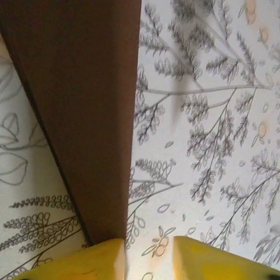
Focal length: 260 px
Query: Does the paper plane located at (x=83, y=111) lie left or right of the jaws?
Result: left
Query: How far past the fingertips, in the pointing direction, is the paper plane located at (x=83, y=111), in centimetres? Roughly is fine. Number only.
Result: 1
